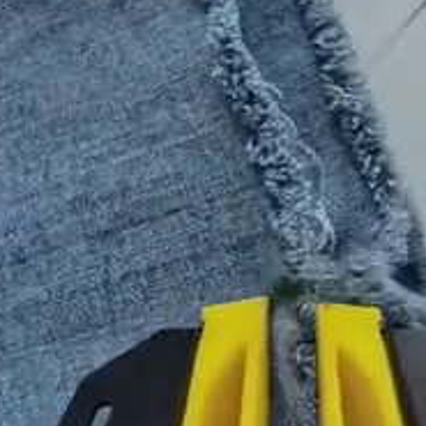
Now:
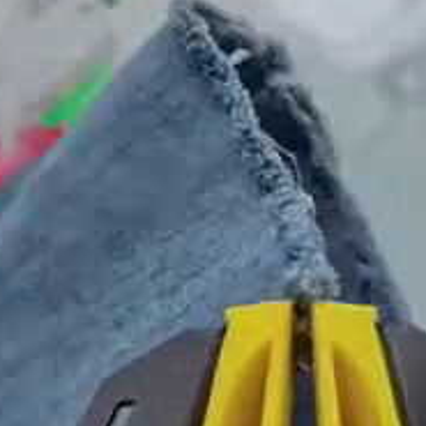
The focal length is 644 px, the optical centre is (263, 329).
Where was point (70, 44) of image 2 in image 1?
out of view
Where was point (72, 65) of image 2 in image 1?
out of view
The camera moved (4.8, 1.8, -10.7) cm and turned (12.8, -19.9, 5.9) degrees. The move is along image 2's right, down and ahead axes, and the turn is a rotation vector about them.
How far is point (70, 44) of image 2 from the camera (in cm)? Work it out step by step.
In image 1: out of view, so can't triangulate
Depth ≈ 41.4 cm
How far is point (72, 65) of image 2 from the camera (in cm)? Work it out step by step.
In image 1: out of view, so can't triangulate
Depth ≈ 40.4 cm
